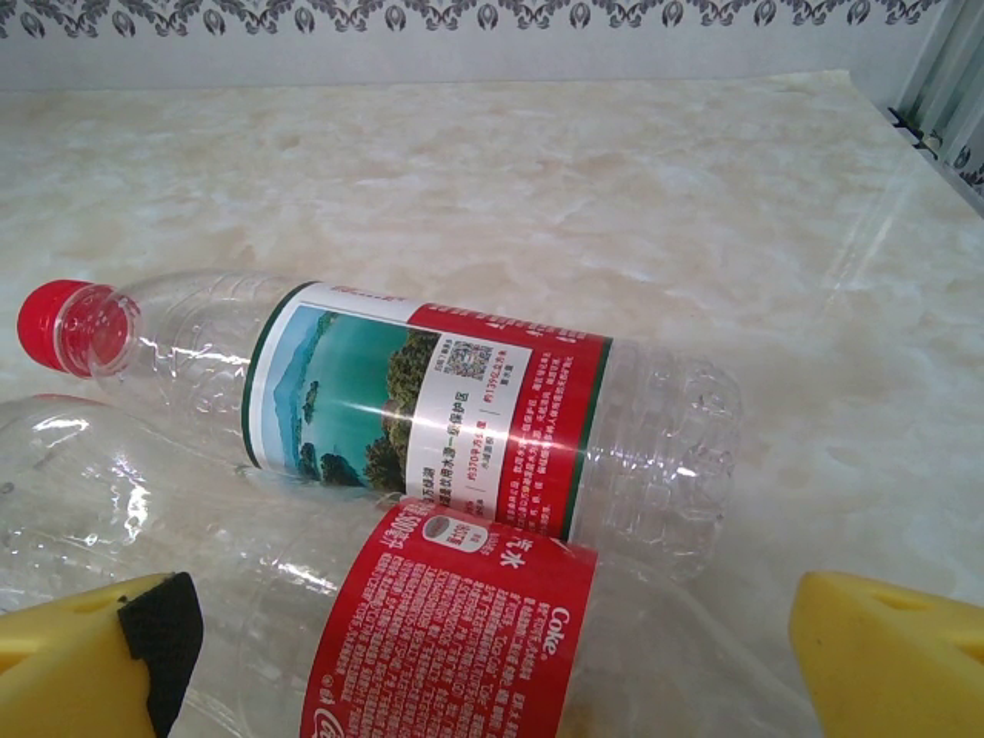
Where is the red label at column 449, row 641 left-right relative to the gripper fingers, and how far in meters?
Answer:
left by 0.008 metres
How much farther forward along the tool axis is the red label at column 449, row 641 than the fingertips in meters?
Answer:
0.008 metres
Wrist camera view: which way, up or down, to aim the gripper at the red label at column 449, row 641?
Answer:
down
